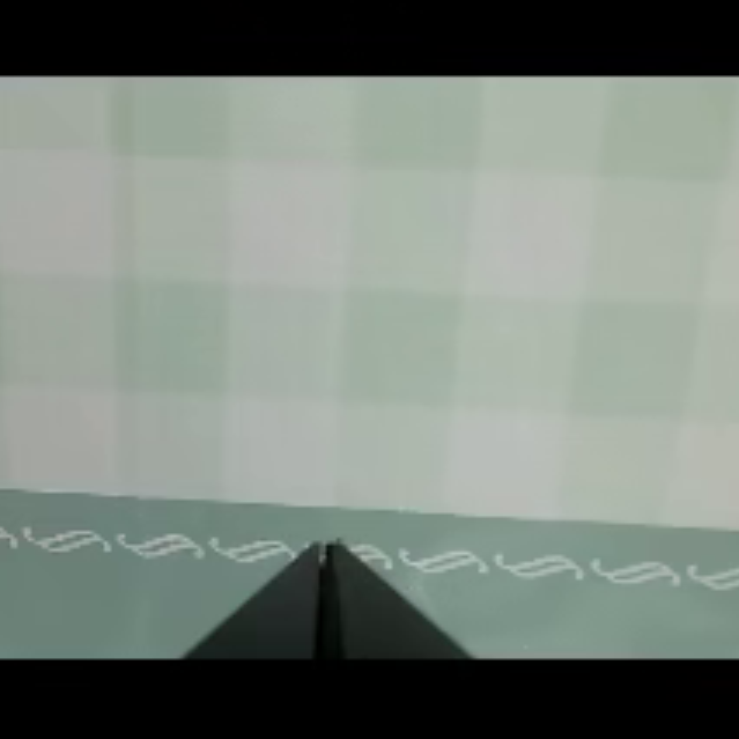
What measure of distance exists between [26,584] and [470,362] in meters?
0.20

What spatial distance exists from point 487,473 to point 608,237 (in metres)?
0.10

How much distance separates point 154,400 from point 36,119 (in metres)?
0.11

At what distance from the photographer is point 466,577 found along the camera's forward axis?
0.32 m

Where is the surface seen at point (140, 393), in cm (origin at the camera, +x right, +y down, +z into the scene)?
(-8.7, 0.9, 29.7)

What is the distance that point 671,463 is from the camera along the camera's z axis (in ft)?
1.02

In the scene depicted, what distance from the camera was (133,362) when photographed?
29.4 centimetres

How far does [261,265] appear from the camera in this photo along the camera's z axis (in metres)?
0.29

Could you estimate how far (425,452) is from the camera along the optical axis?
0.31 m

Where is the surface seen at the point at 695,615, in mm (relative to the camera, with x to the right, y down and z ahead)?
(129, 98, 322)

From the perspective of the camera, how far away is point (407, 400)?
302 millimetres

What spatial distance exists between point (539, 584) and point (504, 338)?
0.10 metres

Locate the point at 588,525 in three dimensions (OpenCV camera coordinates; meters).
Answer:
(0.085, 0.061, 0.314)

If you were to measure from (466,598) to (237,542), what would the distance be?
9.5 cm

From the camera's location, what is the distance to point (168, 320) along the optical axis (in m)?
0.29

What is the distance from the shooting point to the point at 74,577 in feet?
1.02

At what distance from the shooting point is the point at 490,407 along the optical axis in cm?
30.4

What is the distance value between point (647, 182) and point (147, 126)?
0.17 m
